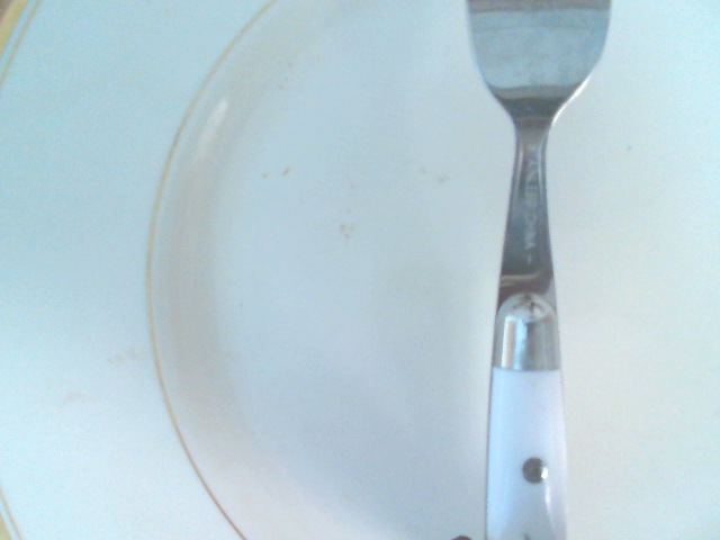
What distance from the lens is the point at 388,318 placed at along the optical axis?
162 millimetres

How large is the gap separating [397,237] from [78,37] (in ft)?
0.266

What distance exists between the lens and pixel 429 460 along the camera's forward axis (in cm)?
16.3

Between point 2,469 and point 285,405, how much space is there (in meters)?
0.060

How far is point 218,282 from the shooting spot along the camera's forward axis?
6.31 inches

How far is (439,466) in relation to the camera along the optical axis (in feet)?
0.534

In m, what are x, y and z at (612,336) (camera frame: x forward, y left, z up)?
(0.161, -0.059, -0.017)

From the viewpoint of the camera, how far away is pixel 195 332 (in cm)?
15.8

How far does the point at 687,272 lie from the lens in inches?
6.31

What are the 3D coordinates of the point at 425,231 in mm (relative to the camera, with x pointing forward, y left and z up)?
(161, -15, 8)

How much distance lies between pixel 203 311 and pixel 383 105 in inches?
2.50

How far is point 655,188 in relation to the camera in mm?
160

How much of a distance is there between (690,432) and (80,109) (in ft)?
0.508

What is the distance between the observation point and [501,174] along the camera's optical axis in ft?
0.527

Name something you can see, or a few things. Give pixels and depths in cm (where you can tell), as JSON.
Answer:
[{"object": "plate", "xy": [280, 336], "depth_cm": 16.1}, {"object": "fork", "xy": [528, 282]}]
